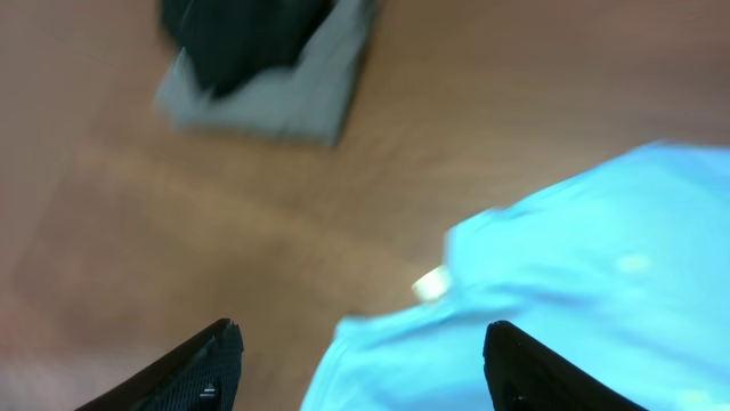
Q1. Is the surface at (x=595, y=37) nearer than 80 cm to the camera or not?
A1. yes

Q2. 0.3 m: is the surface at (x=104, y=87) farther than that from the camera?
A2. yes

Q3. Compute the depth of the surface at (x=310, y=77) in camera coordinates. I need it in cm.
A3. 45.6 cm

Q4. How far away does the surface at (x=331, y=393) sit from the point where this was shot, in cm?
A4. 39.4 cm

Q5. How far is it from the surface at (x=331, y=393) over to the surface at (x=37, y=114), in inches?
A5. 28.2 in

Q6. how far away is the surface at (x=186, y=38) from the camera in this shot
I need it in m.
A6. 0.460 m

